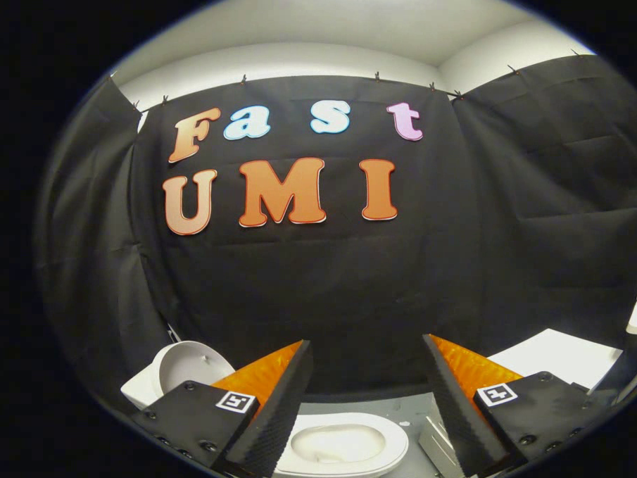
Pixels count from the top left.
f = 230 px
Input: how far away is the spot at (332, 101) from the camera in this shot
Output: 48.0 inches
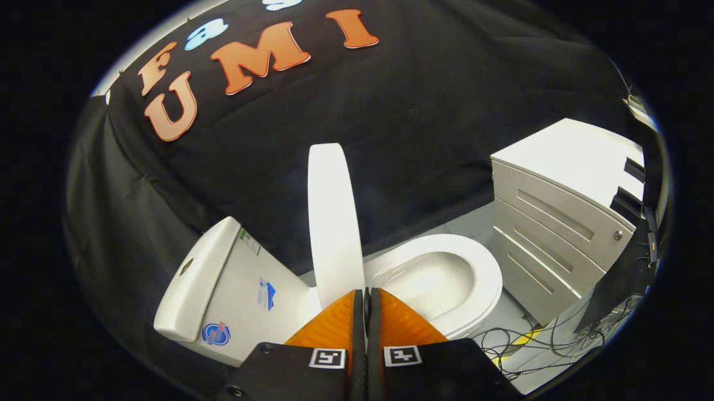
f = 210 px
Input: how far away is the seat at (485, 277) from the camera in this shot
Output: 15.3 inches
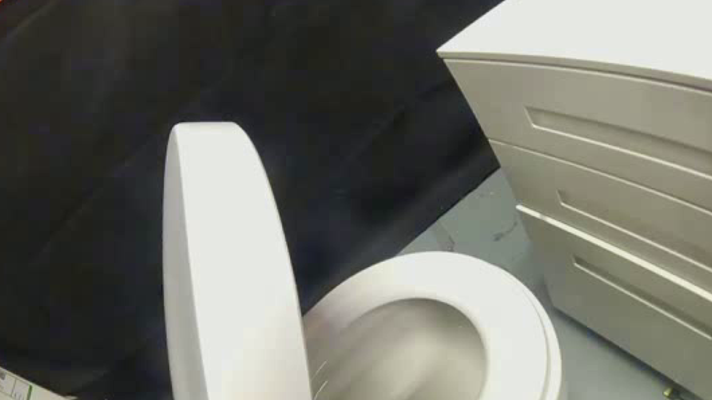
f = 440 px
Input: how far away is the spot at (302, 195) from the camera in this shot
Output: 43.3 inches
